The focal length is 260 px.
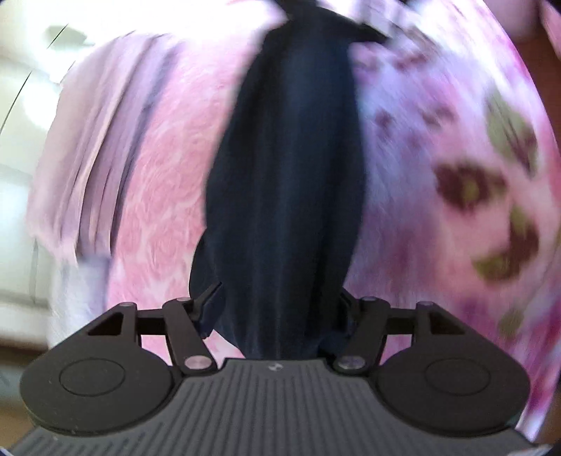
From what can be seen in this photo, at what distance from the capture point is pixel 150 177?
21.56 inches

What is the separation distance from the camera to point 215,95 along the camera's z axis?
1.437 feet

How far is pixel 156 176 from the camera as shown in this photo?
0.52 metres

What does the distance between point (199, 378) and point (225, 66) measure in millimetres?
549

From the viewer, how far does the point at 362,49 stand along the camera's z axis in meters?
0.23

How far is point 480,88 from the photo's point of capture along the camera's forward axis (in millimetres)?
144

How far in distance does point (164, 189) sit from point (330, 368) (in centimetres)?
49.3

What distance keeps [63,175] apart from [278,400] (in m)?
0.79

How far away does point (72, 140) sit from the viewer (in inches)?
21.17

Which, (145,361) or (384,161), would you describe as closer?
(145,361)

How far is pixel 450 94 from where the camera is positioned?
16.3 centimetres

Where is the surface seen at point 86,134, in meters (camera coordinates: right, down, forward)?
(-0.540, -0.264, 0.550)

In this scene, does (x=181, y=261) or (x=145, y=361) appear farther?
(x=181, y=261)

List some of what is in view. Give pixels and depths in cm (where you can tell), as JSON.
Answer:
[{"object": "folded lilac blanket", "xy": [95, 168], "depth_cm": 58.8}, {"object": "dark navy garment", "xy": [288, 175]}]

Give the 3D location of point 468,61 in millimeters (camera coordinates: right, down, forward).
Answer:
(176, -154, 151)

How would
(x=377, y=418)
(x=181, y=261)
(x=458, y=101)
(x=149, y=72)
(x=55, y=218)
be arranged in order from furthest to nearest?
(x=149, y=72), (x=55, y=218), (x=181, y=261), (x=458, y=101), (x=377, y=418)

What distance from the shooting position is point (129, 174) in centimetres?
68.1

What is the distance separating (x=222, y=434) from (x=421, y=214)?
0.592 ft
